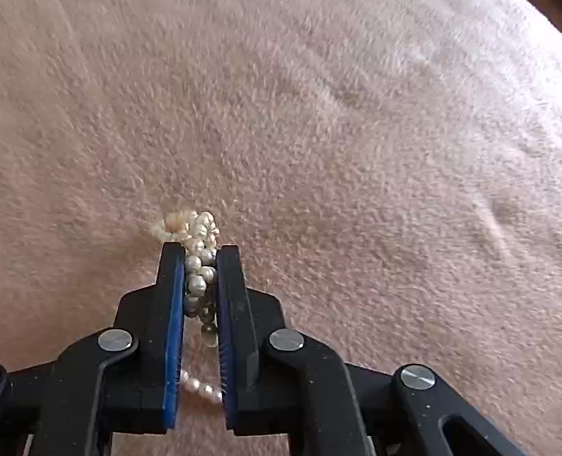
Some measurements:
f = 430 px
depth to the surface at x=118, y=48 (cm): 17.1
the surface at x=400, y=139 rearward offset from the surface at x=493, y=341 (cm): 2.9
the surface at x=181, y=194 distance to camera (cm): 15.0
